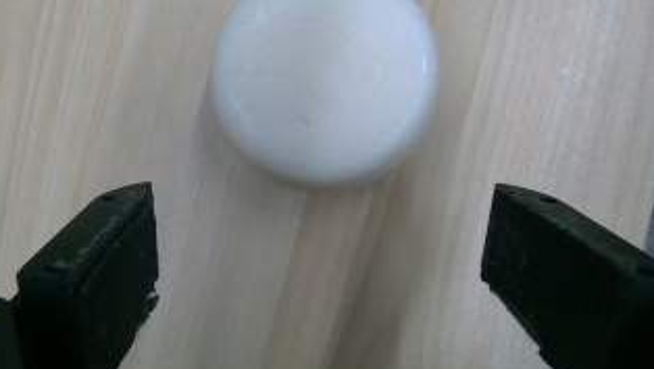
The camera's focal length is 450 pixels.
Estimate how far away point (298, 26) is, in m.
0.124
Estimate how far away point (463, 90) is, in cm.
15.0
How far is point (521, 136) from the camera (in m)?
0.146
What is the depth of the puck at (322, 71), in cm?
12.6
